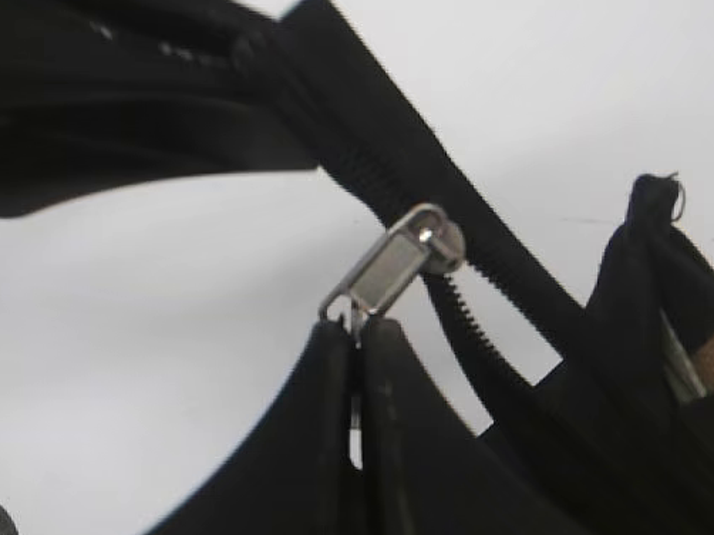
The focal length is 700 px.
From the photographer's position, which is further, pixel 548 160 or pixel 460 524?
pixel 548 160

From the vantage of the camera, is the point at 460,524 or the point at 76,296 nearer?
the point at 460,524

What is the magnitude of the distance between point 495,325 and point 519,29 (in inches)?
7.70

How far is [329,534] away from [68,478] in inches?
12.74

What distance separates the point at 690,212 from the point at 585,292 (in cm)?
6.7

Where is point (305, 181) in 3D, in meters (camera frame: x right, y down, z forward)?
(-0.030, -0.050, 0.401)

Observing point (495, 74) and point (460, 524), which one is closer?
point (460, 524)

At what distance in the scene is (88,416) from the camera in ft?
1.187

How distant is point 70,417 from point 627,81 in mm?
346

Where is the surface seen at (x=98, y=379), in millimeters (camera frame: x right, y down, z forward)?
(-135, 58, 371)

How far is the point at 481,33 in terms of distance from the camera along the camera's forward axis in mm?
425

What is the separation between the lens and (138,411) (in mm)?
356

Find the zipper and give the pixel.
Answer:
(406,253)

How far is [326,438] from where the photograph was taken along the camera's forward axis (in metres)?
0.084

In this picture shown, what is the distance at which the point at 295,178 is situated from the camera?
404 millimetres

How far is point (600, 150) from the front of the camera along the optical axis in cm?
36.6

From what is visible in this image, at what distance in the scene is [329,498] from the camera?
0.235ft

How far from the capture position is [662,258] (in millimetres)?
163
